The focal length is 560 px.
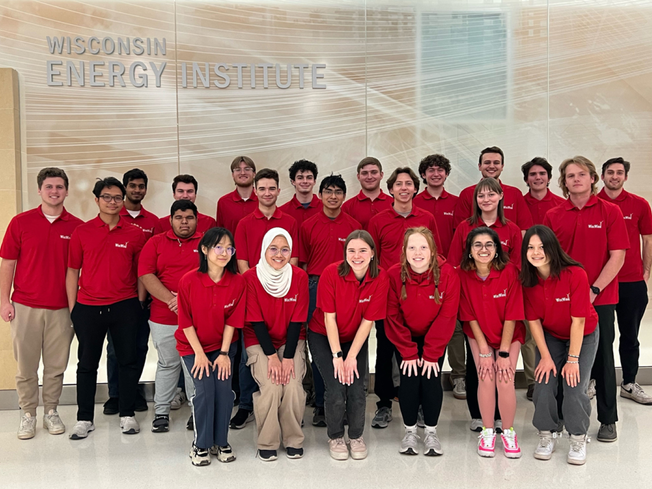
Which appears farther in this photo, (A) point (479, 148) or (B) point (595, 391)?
(A) point (479, 148)

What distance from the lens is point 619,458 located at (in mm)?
3493

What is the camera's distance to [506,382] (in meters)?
3.54

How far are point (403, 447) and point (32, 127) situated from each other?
427 cm

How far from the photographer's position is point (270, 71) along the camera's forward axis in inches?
214

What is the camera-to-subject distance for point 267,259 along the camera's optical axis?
11.5 feet

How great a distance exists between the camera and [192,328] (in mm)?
3505

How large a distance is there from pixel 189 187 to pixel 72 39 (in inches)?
78.6

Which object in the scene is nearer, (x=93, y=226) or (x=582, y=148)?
(x=93, y=226)

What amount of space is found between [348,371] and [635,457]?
6.16ft

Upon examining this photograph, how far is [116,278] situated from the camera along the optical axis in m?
3.97

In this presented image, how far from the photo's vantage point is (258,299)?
354cm

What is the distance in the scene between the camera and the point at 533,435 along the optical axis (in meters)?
3.85

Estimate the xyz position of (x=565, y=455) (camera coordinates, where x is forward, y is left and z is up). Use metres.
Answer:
(3.52, -1.51, -1.33)

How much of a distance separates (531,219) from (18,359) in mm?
4065

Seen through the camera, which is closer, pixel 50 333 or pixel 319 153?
pixel 50 333

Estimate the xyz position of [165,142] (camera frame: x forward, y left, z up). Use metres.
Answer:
(5.34, 1.53, 0.98)

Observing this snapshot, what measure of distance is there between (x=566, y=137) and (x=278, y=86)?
2890mm

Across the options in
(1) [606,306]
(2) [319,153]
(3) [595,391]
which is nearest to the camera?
(1) [606,306]

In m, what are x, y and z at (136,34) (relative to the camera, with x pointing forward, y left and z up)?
(5.25, 1.78, 1.97)

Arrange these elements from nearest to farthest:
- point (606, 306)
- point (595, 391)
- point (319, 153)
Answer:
point (606, 306) → point (595, 391) → point (319, 153)

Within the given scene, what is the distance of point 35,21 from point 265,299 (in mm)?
3655

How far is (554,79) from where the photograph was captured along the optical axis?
5.56 metres
